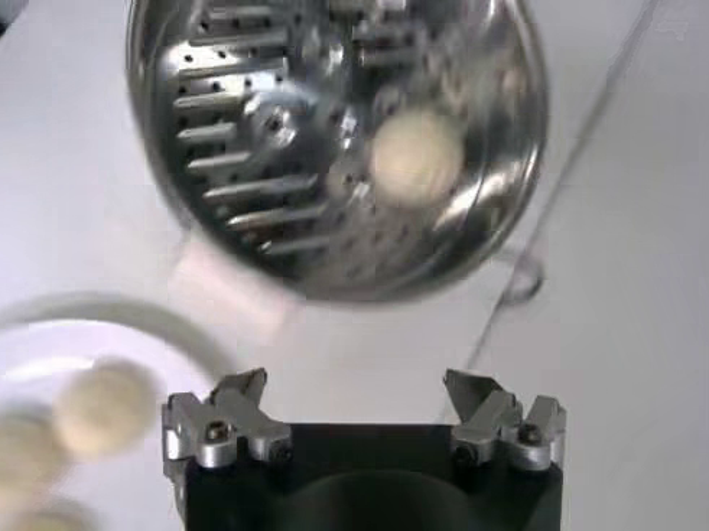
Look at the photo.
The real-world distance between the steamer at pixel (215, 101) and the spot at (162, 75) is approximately 41 mm.
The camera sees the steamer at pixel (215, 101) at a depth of 352 mm.
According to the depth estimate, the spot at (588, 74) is 649 mm from the camera.
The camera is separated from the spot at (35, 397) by 417 mm.
